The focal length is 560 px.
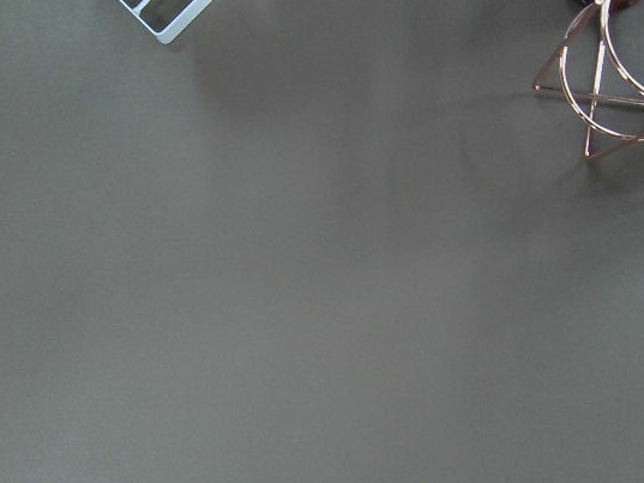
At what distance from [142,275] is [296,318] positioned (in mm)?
112

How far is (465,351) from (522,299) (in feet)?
0.17

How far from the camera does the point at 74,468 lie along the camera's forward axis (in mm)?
387

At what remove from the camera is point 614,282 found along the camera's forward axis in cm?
36.4

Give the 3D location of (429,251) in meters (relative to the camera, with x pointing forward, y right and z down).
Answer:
(0.377, 0.073, 0.007)

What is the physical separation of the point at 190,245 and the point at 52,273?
0.10m

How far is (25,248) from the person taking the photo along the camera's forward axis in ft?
1.32

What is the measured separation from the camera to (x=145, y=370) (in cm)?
38.7

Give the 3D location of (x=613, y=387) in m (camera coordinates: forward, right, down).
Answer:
(0.359, 0.193, 0.097)

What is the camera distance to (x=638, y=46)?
0.38m

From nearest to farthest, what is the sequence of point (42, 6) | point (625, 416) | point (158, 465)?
point (625, 416) → point (158, 465) → point (42, 6)

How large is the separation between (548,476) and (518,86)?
10.33 inches

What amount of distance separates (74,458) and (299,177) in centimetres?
24.8

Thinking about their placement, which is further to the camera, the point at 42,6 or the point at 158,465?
the point at 42,6

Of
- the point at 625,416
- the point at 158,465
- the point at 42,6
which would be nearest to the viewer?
the point at 625,416

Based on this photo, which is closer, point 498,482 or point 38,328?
point 498,482

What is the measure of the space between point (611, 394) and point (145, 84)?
15.08 inches

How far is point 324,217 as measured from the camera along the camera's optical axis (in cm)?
38.5

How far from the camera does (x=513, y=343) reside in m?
0.37

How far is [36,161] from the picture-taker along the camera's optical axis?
1.334ft

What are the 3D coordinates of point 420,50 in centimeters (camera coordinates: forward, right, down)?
(38.8, 6.8, -13.2)

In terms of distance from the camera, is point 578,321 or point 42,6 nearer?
point 578,321

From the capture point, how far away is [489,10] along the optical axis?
15.21 inches
